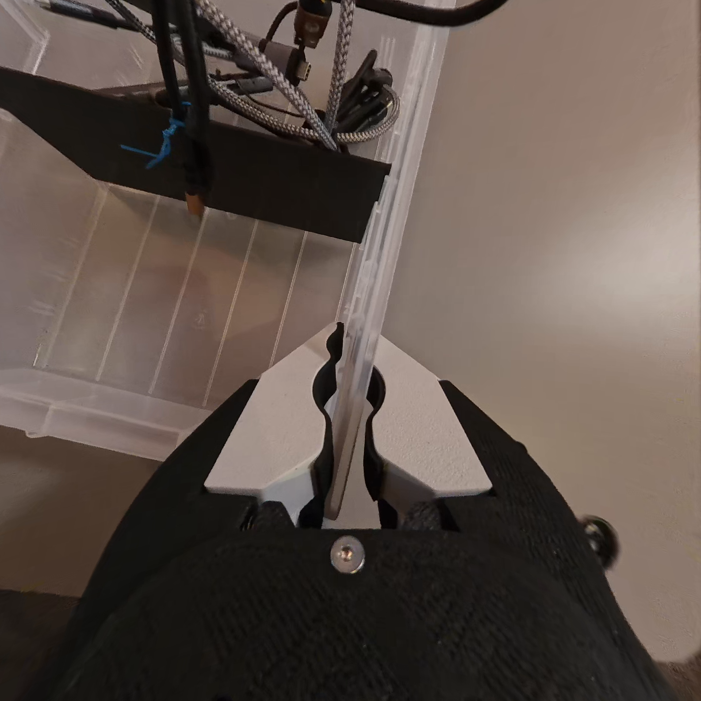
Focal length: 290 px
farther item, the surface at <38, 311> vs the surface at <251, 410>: the surface at <38, 311>
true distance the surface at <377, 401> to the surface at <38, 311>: 225 millimetres
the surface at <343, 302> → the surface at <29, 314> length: 197 millimetres
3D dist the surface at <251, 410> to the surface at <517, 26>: 345 millimetres
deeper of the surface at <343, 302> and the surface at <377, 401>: the surface at <343, 302>
